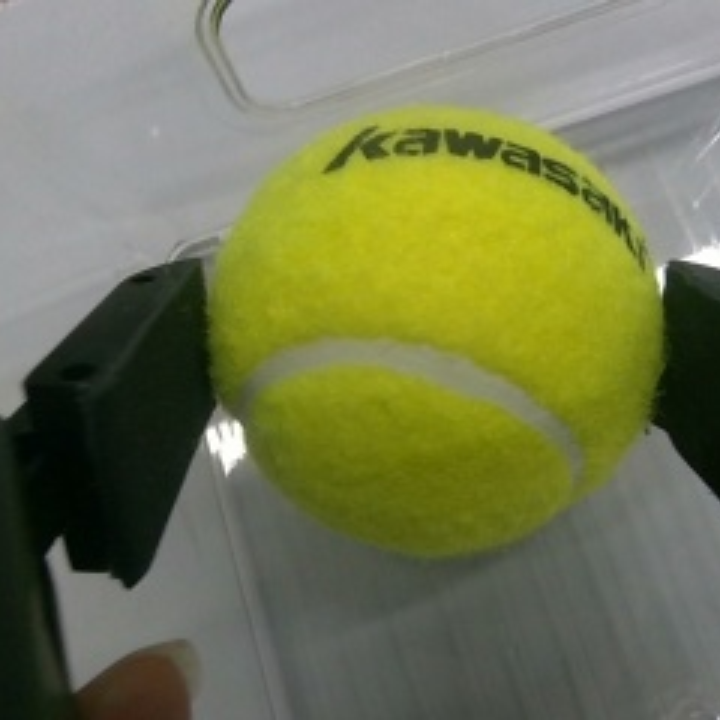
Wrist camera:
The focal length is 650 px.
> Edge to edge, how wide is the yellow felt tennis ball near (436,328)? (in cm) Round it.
7 centimetres
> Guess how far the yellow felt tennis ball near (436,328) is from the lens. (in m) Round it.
0.08 metres
